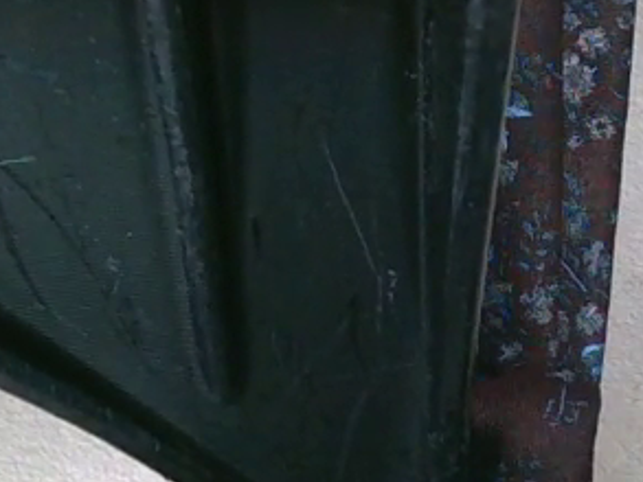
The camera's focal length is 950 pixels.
I want the one farther from the camera, the surface at column 512, row 244 or the surface at column 99, row 53.

the surface at column 512, row 244

What's the range from the camera to the surface at column 66, row 60?

7.8 cm

ok so the surface at column 540, row 207 and the surface at column 492, row 110, which one is further away from the camera in this shot

the surface at column 540, row 207

If you stretched a string from the surface at column 119, row 132 straight to the surface at column 99, row 53, how long would it be?

0.6 cm

Compute the norm of the vector from the surface at column 512, row 244 to the surface at column 492, row 110.

3.8 cm

